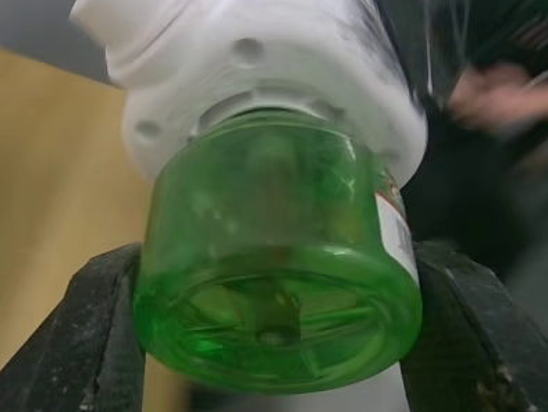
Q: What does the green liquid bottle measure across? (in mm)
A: Just about 38 mm.
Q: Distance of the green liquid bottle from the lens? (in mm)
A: The depth is 72 mm.
